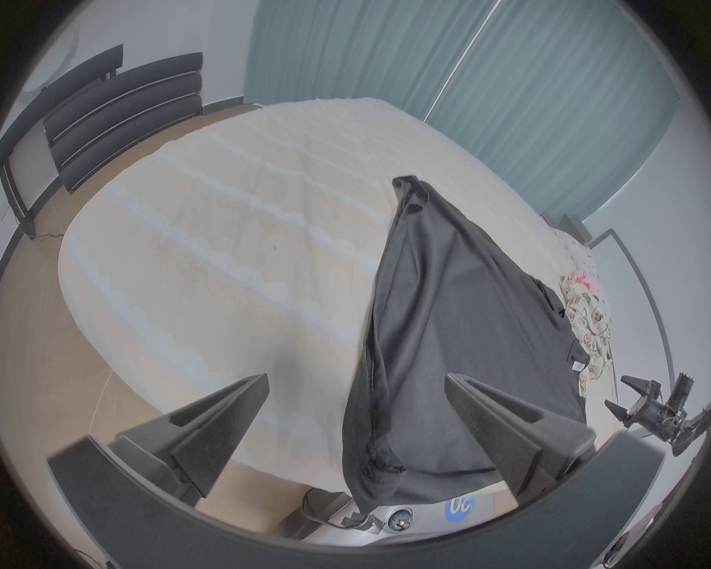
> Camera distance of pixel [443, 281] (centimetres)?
I'd say 20.9 cm.
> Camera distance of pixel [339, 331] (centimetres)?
I'd say 14.7 cm.
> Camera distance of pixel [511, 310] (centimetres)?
I'd say 24.0 cm.
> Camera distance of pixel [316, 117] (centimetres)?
I'd say 35.8 cm.
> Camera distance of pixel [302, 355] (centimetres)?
I'd say 12.9 cm.
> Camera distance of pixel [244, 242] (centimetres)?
I'd say 15.4 cm.
